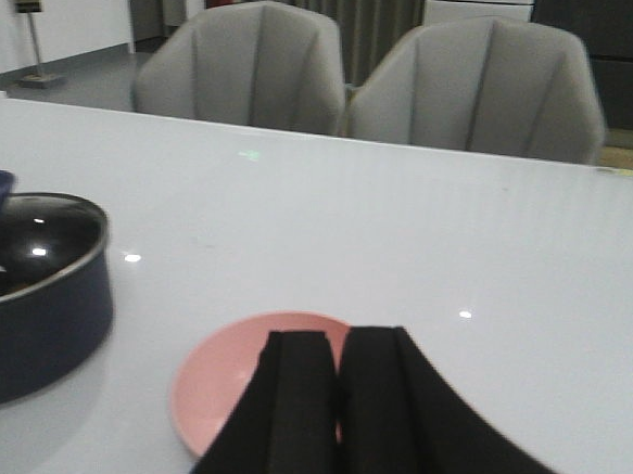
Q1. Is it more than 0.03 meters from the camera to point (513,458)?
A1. Yes.

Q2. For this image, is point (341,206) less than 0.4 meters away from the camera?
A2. No.

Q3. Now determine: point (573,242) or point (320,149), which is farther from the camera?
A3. point (320,149)

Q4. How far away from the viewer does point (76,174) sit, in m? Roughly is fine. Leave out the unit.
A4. 0.75

